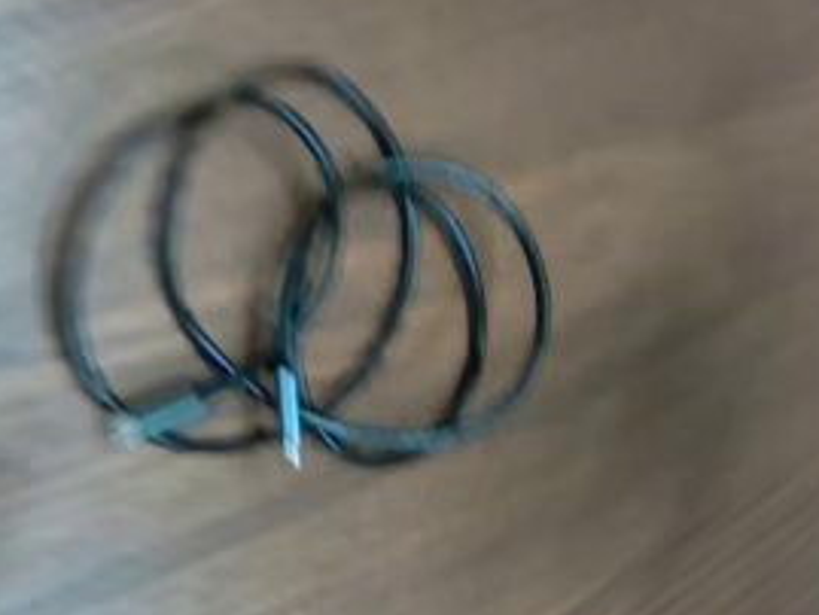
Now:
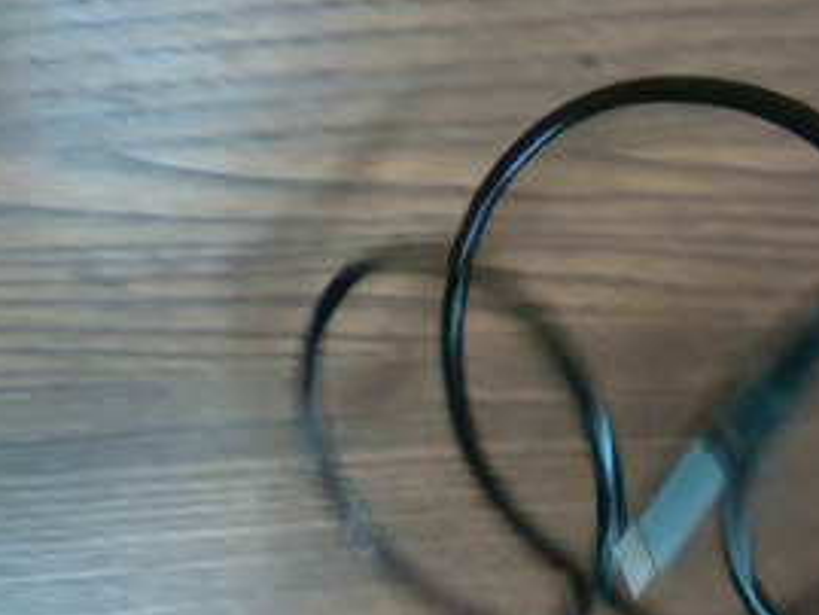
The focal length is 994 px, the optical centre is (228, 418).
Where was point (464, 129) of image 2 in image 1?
[265, 247]
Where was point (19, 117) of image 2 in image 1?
out of view
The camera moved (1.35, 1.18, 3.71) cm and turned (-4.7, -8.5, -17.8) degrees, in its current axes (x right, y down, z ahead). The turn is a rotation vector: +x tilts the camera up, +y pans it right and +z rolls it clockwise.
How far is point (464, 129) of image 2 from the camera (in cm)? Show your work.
In image 1: (265, 247)
Lens distortion: small
Corrected for the turn = (265, 247) rotated by (4.7, 8.5, 17.8) degrees = (480, 202)
Shift in y = 202 - 129 = 73 px
Pixels from centre = 202 - 418 = -216 px
Depth = (focal length × move down - pixels from centre × move ahead) / shift = (994 × 1.18 - (-216) × 3.71) / 73 = (1172.92 - (-801.36)) / 73 = 1974.28 / 73 = 27.0 cm
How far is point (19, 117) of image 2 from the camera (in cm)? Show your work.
In image 1: out of view, so can't triangulate
Estimated depth ≈ 23.7 cm
